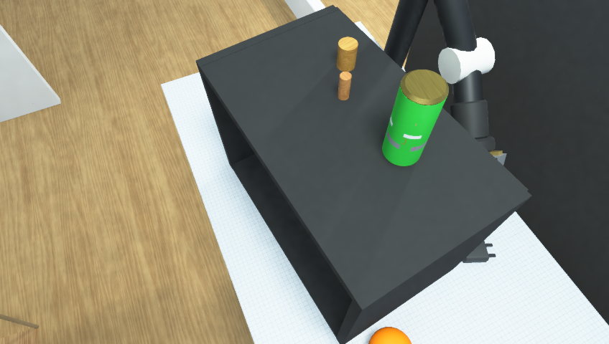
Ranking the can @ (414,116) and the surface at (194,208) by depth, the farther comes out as the surface at (194,208).
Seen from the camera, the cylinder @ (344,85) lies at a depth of 56.4 centimeters.
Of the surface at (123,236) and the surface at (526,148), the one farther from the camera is the surface at (123,236).
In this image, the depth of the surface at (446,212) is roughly 49.4 centimeters.
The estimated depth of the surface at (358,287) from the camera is 44.6 centimeters.
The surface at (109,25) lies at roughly 223.5 centimeters from the camera.
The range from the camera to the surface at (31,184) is 169.4 centimeters.
